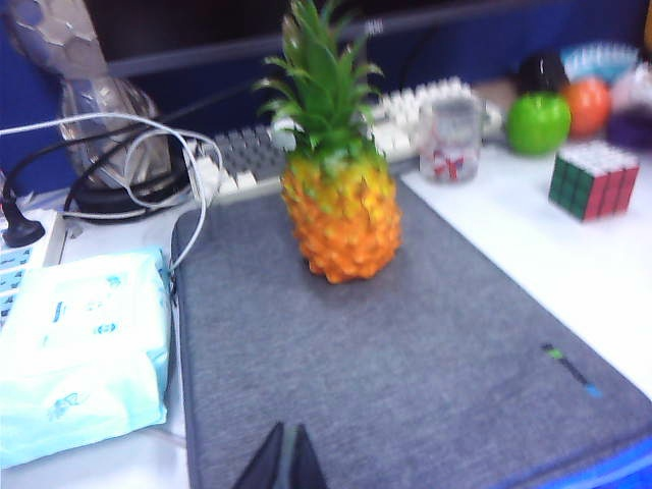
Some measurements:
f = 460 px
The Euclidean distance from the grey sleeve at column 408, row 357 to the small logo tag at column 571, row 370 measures 10.5 cm.
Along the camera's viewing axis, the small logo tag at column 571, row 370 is 30.4 cm out.
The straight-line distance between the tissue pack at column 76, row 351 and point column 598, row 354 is 35.8 cm.
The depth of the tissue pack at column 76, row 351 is 32.2 cm.
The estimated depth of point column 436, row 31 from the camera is 72.8 cm.
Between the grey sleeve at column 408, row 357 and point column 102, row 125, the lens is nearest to the grey sleeve at column 408, row 357.
